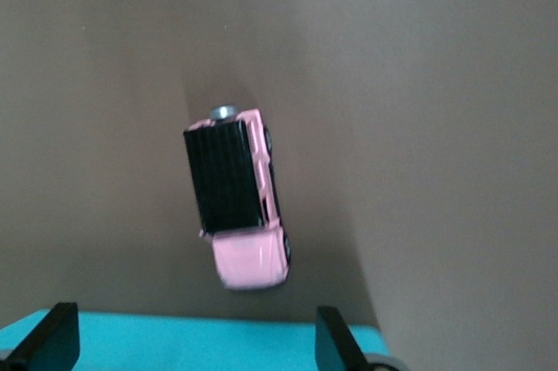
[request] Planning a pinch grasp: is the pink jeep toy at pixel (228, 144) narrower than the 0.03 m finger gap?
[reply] No
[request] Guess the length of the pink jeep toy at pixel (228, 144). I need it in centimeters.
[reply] About 12.9 cm
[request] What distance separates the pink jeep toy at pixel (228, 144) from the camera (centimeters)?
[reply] About 25.4 cm
